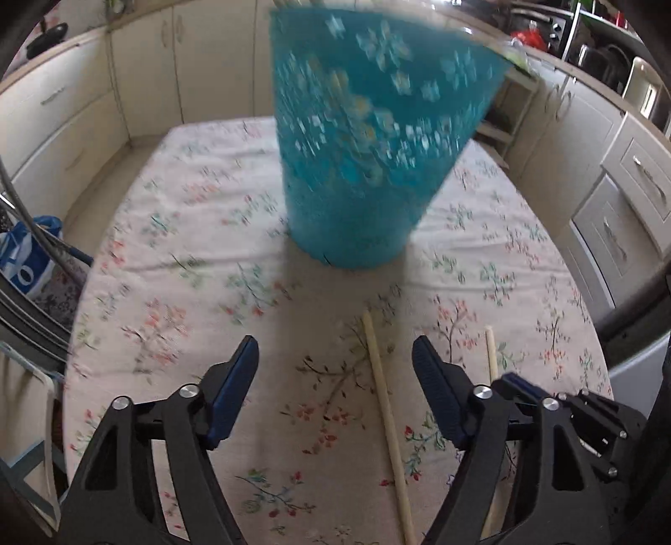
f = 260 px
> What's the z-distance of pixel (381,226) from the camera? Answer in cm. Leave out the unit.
14.7
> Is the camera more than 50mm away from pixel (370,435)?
yes
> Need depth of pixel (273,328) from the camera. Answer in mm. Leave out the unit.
153
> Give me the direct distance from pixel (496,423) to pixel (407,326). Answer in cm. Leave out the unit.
11.2
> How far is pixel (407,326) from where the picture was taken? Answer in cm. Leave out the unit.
16.6
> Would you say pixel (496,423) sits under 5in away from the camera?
yes
